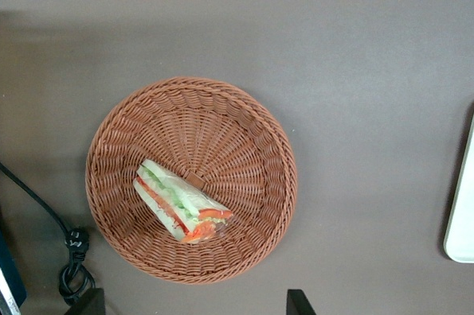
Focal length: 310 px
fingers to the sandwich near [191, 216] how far around 0.209 meters
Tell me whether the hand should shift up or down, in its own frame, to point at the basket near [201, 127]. up
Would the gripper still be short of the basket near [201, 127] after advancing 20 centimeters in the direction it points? yes
